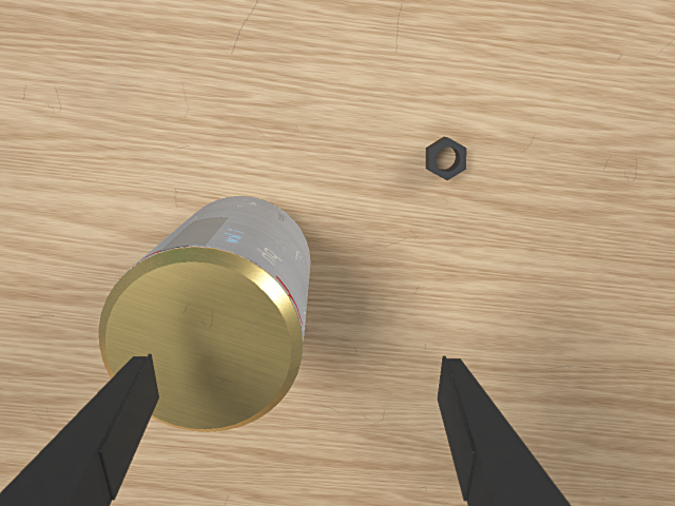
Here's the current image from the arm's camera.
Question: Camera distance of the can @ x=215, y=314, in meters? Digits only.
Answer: 0.182

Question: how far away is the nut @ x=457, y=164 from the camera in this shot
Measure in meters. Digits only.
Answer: 0.271

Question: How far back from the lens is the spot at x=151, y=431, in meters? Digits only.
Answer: 0.321

